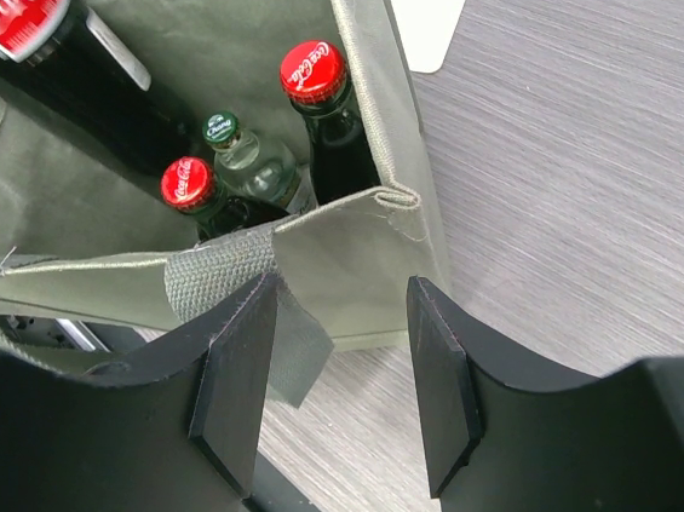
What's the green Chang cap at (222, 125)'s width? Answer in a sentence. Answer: To fit around the green Chang cap at (222, 125), the fingers should spread 2.4 cm.
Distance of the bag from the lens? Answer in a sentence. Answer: Relative to the camera, the bag sits at a depth of 29.4 cm.
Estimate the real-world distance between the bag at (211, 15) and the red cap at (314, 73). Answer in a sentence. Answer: The real-world distance between the bag at (211, 15) and the red cap at (314, 73) is approximately 14.9 cm.
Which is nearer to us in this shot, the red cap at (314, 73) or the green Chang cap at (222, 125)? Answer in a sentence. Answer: The red cap at (314, 73) and the green Chang cap at (222, 125) differ in depth, and the closer of them is the red cap.
